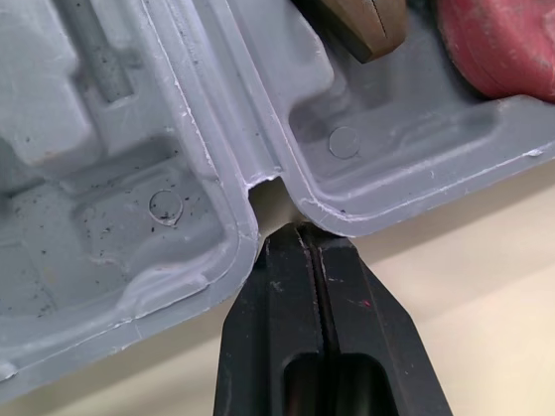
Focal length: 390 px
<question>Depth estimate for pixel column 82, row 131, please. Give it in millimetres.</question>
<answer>About 78 millimeters from the camera.</answer>
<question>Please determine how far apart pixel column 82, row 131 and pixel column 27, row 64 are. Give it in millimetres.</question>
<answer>Around 18 millimeters.</answer>
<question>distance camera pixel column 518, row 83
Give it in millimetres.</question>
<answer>Estimated at 84 millimeters.</answer>
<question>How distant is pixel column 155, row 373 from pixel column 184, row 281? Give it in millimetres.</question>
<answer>Roughly 38 millimeters in a straight line.</answer>
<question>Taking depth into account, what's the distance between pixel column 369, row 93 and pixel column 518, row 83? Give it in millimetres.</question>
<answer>About 32 millimeters, straight-line.</answer>
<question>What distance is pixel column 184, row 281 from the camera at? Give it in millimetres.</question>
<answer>I'd say 78 millimeters.</answer>
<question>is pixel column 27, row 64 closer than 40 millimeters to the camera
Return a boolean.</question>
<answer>false</answer>
